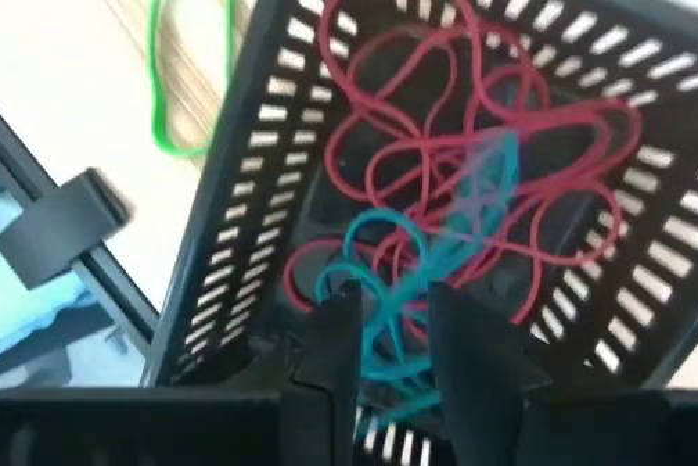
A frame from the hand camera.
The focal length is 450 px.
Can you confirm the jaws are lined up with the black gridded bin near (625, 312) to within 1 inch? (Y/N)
N

